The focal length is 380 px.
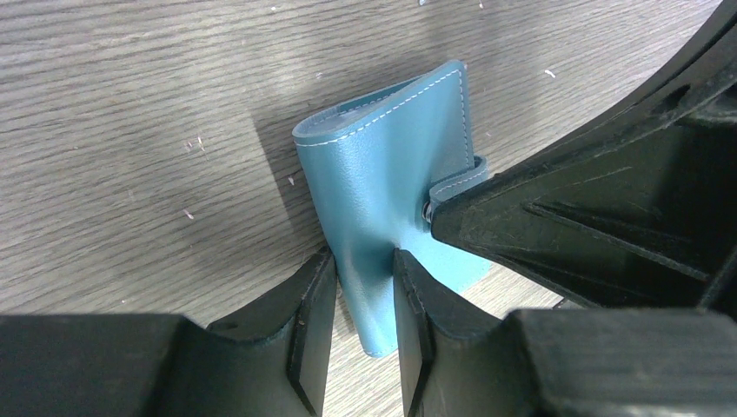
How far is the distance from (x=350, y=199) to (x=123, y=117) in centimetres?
6.7

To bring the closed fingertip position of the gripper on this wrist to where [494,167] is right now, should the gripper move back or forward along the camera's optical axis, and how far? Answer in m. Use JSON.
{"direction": "forward", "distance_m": 0.041}

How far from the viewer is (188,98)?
0.348 ft

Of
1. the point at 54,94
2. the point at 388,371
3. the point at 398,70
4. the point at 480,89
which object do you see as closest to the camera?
the point at 54,94

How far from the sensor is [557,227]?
11.8 cm

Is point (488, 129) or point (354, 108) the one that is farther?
point (488, 129)

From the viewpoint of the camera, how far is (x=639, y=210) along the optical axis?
10.6cm

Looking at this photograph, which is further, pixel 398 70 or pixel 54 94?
pixel 398 70

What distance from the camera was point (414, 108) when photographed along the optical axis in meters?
0.126

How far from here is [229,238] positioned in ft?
0.415

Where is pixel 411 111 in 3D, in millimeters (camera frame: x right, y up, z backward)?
(14, 33, -125)

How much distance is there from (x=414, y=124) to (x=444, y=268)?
7.2 centimetres

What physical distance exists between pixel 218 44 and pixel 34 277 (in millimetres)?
81

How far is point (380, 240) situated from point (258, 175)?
4.8 centimetres

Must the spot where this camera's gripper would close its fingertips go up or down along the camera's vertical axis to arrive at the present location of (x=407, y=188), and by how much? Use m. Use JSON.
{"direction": "up", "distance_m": 0.026}

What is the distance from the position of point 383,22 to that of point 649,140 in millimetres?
90

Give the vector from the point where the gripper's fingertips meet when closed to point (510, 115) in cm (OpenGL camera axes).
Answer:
(7.3, 6.4, -3.4)

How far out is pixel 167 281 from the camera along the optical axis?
12.0 centimetres

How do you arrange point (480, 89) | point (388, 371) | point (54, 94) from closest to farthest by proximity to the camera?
point (54, 94) < point (480, 89) < point (388, 371)

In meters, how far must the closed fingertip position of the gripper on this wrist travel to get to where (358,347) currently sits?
0.057

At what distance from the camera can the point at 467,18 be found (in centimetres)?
15.0

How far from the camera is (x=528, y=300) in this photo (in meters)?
0.258

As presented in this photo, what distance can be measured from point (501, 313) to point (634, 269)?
0.140 m

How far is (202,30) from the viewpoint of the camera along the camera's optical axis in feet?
0.337

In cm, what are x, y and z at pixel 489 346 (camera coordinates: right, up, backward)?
(1.3, -1.5, -4.0)

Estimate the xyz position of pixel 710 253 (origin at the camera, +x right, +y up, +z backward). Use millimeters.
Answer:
(88, -11, -95)

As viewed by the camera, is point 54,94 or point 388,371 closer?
point 54,94
